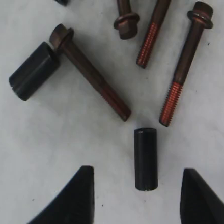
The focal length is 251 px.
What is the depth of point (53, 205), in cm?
8.0
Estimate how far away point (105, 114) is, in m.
0.17
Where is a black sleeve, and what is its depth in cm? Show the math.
Pixel: (145, 159)
Edges: (145, 128), (146, 190)
Size in pixels = √((146 - 145)² + (190 - 128)²) = 62 px
True size ≈ 4.2 cm
Depth = focal length · true size / size in pixels = 251 · 4.2 / 62 = 17.0 cm
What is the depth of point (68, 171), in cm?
17.6
